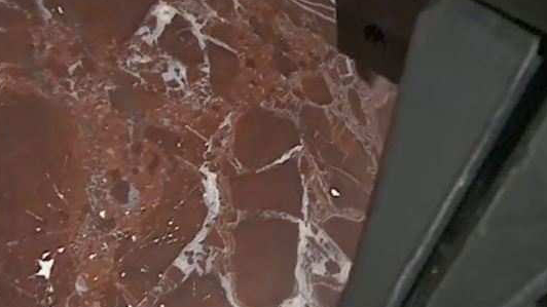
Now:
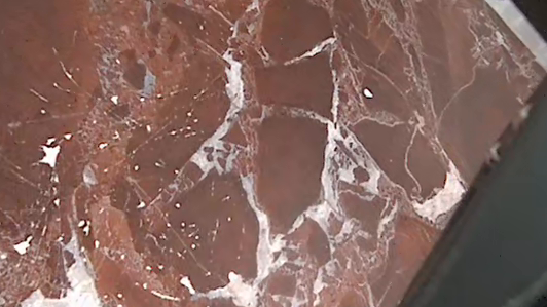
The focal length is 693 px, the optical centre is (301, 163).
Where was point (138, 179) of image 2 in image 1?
[125, 284]
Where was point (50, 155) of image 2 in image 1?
[45, 268]
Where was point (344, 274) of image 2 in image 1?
out of view
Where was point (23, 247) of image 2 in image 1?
out of view
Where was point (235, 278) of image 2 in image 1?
out of view
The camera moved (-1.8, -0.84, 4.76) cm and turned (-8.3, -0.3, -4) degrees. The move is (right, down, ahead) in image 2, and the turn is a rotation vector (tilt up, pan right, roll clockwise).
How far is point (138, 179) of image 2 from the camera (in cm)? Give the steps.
Same point in image 1: (125, 284)
Lens distortion: small, but non-square pixels can throw off triangulation
Depth ≈ 39.5 cm
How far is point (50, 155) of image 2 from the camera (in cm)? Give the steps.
Same point in image 1: (45, 268)
Lens distortion: small, but non-square pixels can throw off triangulation
Depth ≈ 37.2 cm
